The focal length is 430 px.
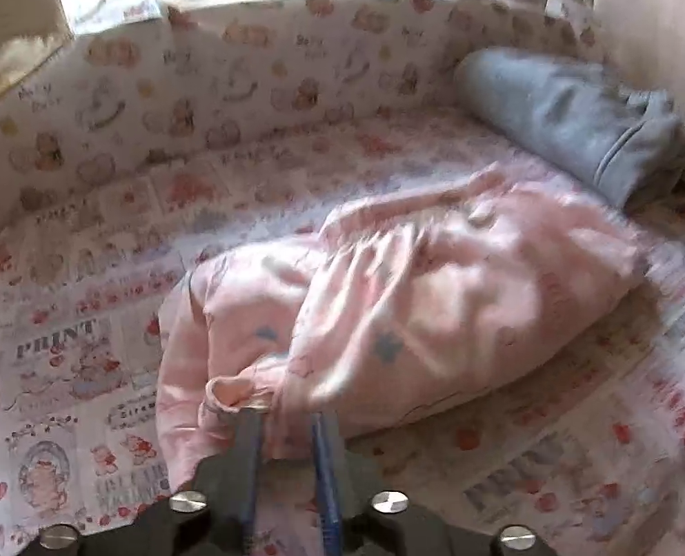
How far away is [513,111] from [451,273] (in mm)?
293

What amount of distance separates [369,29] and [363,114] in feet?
0.319

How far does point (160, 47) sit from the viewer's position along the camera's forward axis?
29.8 centimetres

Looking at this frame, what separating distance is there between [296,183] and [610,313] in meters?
0.245

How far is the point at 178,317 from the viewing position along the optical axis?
0.177 m

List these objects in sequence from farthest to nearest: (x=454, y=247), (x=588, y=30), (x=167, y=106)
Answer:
(x=588, y=30) → (x=167, y=106) → (x=454, y=247)

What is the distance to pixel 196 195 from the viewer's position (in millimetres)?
315

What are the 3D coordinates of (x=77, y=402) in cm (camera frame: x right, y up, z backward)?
(-12.6, -5.9, -16.9)

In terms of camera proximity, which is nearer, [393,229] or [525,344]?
[525,344]

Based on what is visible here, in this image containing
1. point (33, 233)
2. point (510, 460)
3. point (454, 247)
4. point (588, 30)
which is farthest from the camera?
point (588, 30)

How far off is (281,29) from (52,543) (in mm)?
398

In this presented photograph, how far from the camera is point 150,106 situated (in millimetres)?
326

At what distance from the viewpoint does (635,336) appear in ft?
0.694

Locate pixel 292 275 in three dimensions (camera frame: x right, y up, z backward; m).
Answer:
(-0.022, 0.001, -0.186)

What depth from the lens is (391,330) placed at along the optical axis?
0.506 feet

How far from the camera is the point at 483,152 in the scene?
0.389 m

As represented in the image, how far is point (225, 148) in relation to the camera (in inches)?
15.04

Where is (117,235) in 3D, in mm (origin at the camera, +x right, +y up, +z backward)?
(-161, 34, -275)

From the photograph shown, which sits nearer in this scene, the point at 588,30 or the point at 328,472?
the point at 328,472

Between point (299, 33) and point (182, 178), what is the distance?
0.573 feet

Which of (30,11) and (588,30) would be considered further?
(588,30)

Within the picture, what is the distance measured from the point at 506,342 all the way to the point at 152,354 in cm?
16.5

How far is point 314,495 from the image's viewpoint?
0.145 meters
